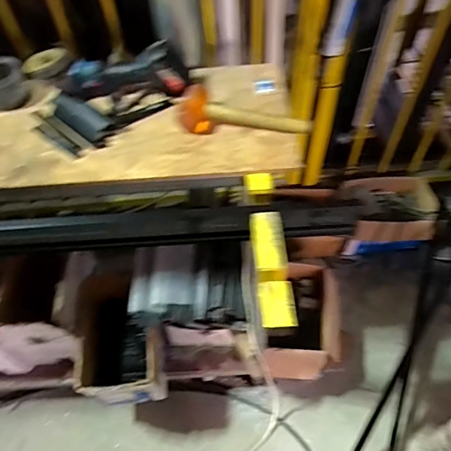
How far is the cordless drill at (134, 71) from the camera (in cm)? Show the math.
Opposite edges: (64, 79), (189, 73)
Physical span ≈ 29.2 cm
Span in pixels = sqrt((189 - 64)^2 + (79 - 73)^2) = 125 px
Focal length ≈ 400 px
Distance from the camera = focal length * physical span / span in pixels = 400 * 29.2 / 125 = 93.4 cm
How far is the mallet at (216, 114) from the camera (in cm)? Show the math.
Opposite edges: (185, 90), (307, 133)
Physical span ≈ 28.2 cm
Span in pixels = sqrt((307 - 185)^2 + (133 - 90)^2) = 129 px
Distance from the camera = focal length * physical span / span in pixels = 400 * 28.2 / 129 = 87.4 cm
